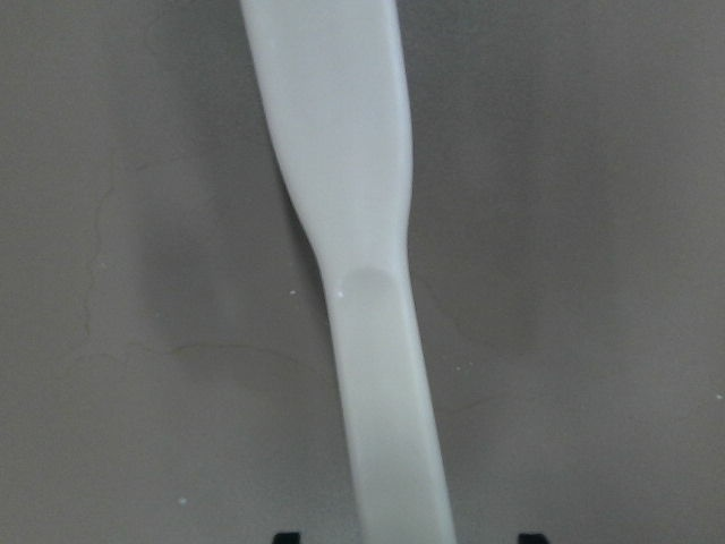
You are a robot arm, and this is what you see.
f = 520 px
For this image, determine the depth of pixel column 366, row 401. 0.155 m
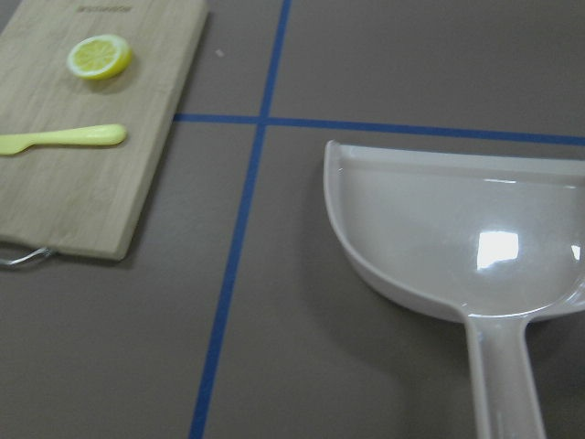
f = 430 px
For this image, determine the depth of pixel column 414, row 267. 0.338 m
